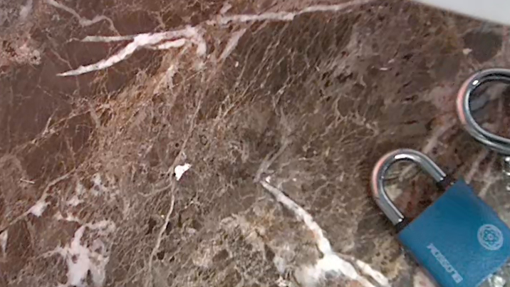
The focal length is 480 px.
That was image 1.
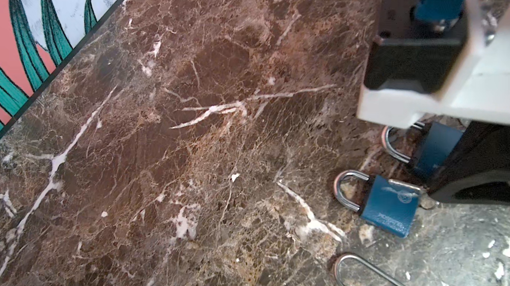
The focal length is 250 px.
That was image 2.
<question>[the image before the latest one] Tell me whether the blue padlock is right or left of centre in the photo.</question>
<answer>Right.</answer>
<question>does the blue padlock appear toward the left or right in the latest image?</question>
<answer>Right.</answer>
